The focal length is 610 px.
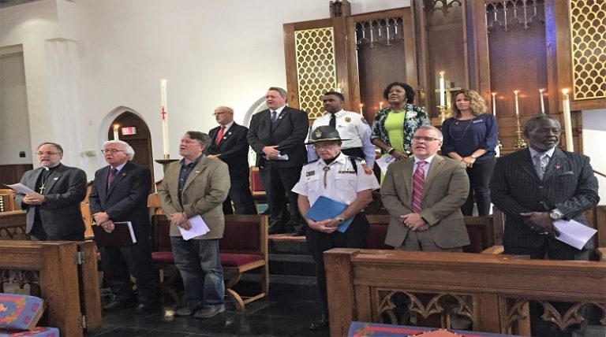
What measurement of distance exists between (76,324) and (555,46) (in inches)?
221

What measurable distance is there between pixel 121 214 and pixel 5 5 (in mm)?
7324

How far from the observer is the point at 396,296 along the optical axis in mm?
2859

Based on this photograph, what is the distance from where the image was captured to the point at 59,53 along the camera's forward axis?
9914 mm

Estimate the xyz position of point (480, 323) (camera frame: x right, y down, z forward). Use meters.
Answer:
(0.66, 0.58, 2.28)

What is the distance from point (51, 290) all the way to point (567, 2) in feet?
19.1

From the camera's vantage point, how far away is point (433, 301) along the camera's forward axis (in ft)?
7.74

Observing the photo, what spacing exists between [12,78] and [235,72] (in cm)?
472

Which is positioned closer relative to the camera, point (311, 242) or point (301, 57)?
point (311, 242)

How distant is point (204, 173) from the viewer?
4.31 metres

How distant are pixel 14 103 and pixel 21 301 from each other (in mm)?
8795

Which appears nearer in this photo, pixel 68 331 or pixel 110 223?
pixel 68 331

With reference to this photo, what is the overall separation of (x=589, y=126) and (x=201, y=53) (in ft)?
17.8

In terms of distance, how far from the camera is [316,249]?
372 cm

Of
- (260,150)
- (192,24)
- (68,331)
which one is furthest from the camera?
(192,24)

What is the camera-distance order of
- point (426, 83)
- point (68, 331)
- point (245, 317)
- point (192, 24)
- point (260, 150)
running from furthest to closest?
1. point (192, 24)
2. point (426, 83)
3. point (260, 150)
4. point (245, 317)
5. point (68, 331)

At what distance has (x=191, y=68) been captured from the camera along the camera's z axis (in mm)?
9250

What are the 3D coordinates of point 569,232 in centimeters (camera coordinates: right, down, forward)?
(130, 31, 296)

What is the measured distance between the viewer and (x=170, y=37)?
9391 millimetres

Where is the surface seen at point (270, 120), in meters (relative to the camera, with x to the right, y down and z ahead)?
(-0.28, -0.41, 5.22)

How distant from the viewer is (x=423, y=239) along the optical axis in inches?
131

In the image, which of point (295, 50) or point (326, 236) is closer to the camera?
point (326, 236)

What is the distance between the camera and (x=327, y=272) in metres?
2.56
